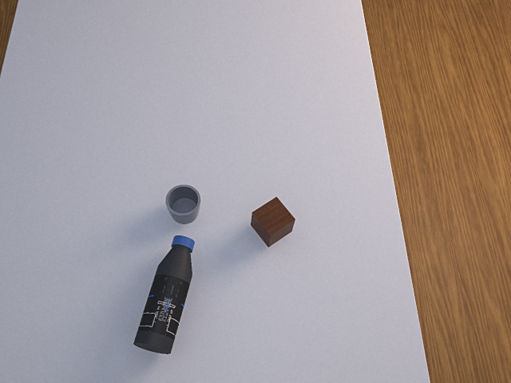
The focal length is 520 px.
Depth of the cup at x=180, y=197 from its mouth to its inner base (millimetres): 30
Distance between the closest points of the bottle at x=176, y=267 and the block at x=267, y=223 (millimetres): 87
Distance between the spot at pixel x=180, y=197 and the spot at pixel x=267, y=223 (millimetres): 139
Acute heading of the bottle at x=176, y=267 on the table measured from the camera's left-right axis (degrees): 78
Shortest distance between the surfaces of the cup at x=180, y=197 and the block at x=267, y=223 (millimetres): 74
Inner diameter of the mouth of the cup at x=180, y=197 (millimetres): 42
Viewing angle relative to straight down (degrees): 28
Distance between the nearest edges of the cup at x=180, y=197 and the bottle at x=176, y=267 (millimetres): 29
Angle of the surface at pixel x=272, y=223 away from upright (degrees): 90
